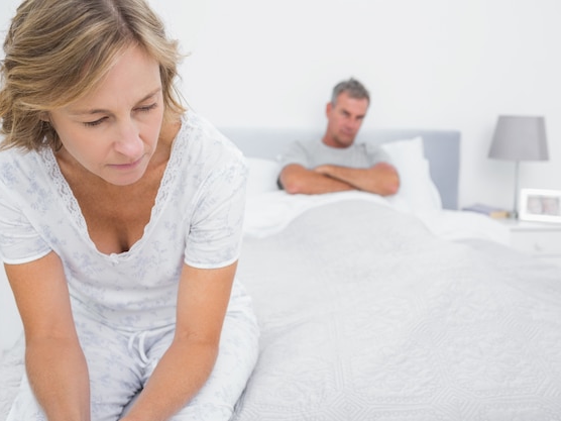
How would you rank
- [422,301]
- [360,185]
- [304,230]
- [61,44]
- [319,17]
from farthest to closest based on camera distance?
[319,17], [360,185], [304,230], [422,301], [61,44]

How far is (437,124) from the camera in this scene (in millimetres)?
3327

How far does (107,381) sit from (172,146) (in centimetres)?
44

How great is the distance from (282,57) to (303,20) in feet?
0.72

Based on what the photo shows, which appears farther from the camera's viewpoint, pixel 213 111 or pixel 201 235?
pixel 213 111

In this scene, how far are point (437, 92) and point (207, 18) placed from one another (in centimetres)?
134

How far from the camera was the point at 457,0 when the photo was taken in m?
3.25

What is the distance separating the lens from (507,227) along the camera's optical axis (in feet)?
9.26

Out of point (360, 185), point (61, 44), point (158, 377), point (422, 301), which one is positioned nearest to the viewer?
point (61, 44)

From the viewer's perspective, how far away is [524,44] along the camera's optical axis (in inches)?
133

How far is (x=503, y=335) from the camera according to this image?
1258 mm

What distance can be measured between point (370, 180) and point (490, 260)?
84 centimetres

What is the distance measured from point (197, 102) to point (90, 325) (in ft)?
6.51

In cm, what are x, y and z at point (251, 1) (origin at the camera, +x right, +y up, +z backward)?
(-15, 107, -299)

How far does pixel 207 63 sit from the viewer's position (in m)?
2.97

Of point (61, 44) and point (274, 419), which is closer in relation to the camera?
point (61, 44)

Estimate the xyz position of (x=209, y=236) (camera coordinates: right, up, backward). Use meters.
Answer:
(-0.13, -0.05, -1.04)

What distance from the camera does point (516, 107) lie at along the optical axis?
3.42 meters

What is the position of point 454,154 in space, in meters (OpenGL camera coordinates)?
(0.96, 0.31, -3.25)

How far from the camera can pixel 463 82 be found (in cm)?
333

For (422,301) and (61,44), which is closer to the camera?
(61,44)

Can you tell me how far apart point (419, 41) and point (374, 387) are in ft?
8.39

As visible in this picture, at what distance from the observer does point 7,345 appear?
246 cm
